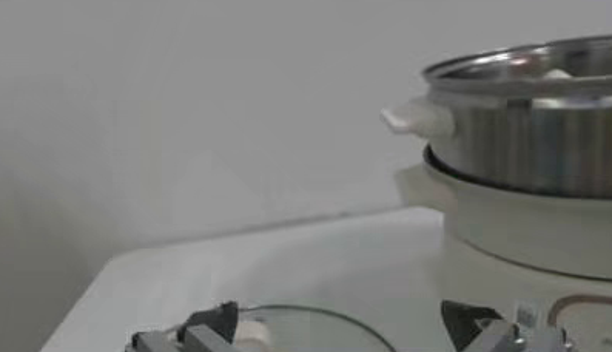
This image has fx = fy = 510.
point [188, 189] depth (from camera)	72.1 cm
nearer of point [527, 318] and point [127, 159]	point [527, 318]
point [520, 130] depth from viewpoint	31.7 cm
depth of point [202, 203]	72.8 cm
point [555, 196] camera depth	31.1 cm
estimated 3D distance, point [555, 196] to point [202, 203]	51.6 cm
